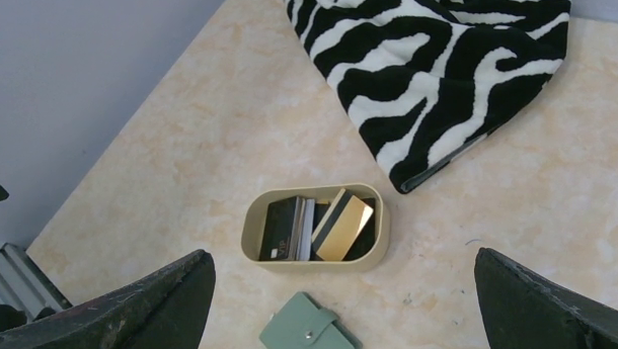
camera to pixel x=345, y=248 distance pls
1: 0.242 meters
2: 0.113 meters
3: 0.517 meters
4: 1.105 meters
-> 3
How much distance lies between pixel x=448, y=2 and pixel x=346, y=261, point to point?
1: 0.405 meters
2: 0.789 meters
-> 1
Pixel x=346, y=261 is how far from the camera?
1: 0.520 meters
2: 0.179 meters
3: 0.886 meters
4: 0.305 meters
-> 1
